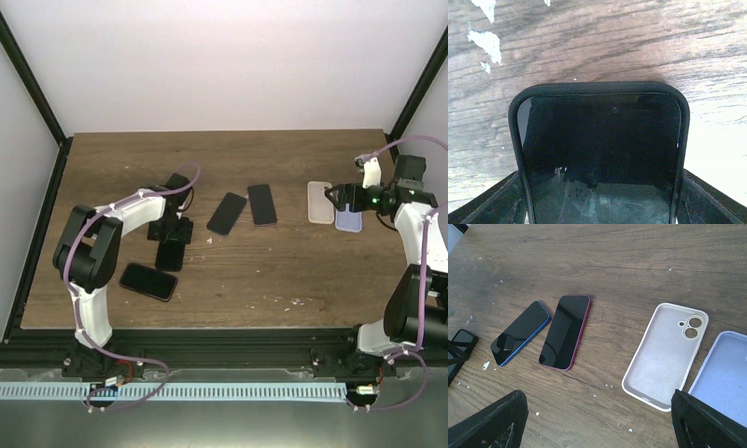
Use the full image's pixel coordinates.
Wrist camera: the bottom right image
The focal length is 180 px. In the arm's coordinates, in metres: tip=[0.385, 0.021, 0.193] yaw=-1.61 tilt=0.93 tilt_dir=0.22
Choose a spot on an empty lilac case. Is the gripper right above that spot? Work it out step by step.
Empty lilac case: at (723, 373)
Where the gripper would land: (641, 415)
Offset right in the picture: about 0.108 m
Offset up in the picture: about 0.046 m
Picture right, in the arm's axes = (cos(yaw), sin(yaw)) = (cos(-1.61), sin(-1.61)) = (-0.039, -0.999)
Picture up, in the arm's axes = (-sin(yaw), cos(yaw)) = (0.999, -0.039)
Move = offset right * picture right + offset up * picture up = 0.108 * (-0.039, -0.999) + 0.046 * (0.999, -0.039) = (0.042, -0.110) m
New position = tip + move = (0.385, 0.021) + (0.042, -0.110) = (0.427, -0.089) m
Length of the move = sqrt(0.042^2 + (-0.110)^2) = 0.118 m
Lined up (within 0.02 m)? 0.118 >= 0.02, so no
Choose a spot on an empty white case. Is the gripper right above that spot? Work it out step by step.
Empty white case: at (665, 354)
Where the gripper would land: (641, 415)
Offset right in the picture: about 0.043 m
Offset up in the picture: about 0.080 m
Picture right, in the arm's axes = (cos(yaw), sin(yaw)) = (cos(-1.61), sin(-1.61)) = (-0.039, -0.999)
Picture up, in the arm's axes = (-sin(yaw), cos(yaw)) = (0.999, -0.039)
Move = offset right * picture right + offset up * picture up = 0.043 * (-0.039, -0.999) + 0.080 * (0.999, -0.039) = (0.078, -0.046) m
New position = tip + move = (0.385, 0.021) + (0.078, -0.046) = (0.463, -0.025) m
Length of the move = sqrt(0.078^2 + (-0.046)^2) = 0.091 m
Lined up (within 0.02 m)? 0.091 >= 0.02, so no
